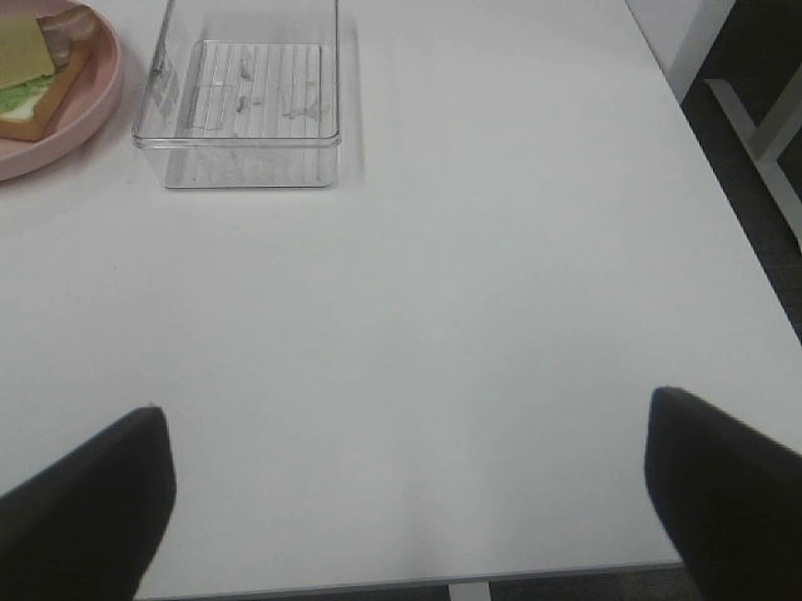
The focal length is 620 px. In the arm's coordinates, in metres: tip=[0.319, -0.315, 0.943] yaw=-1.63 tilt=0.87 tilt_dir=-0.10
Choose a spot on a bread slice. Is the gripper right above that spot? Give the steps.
Bread slice: pixel (29, 130)
Going straight down, the gripper lands at: (366, 552)
Gap right in the image ~ -0.241 m
Gap up in the image ~ 0.273 m
Image right, in the arm's axes = (cos(yaw), sin(yaw)) = (cos(-1.63), sin(-1.63)) = (-0.059, -0.998)
Image up, in the arm's axes = (-sin(yaw), cos(yaw)) = (0.998, -0.059)
Move = gap right * image right + gap up * image up = -0.241 * (-0.059, -0.998) + 0.273 * (0.998, -0.059) = (0.287, 0.224) m
New position = tip + move = (0.319, -0.315) + (0.287, 0.224) = (0.606, -0.091) m
Length of the move = sqrt(0.287**2 + 0.224**2) = 0.364 m
Lined up (within 0.02 m)? 0.364 >= 0.02, so no
